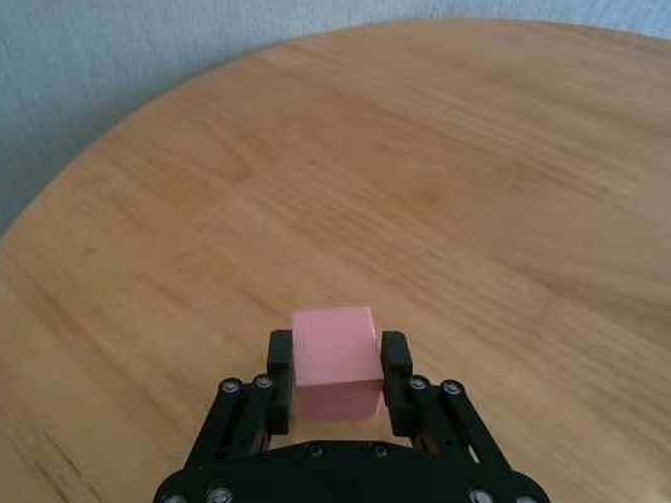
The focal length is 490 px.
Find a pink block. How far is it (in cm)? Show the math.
Position in the image: (335, 353)
Edge pixels: (336, 309), (340, 419)
Span in the image = sqrt((340 - 336)^2 + (419 - 309)^2) = 110 px
Real span ≈ 4.2 cm
Distance from the camera = focal length * real span / span in the image = 490 * 4.2 / 110 = 18.7 cm
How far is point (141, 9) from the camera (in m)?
0.350
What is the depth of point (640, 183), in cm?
27.7
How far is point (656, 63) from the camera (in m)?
0.369
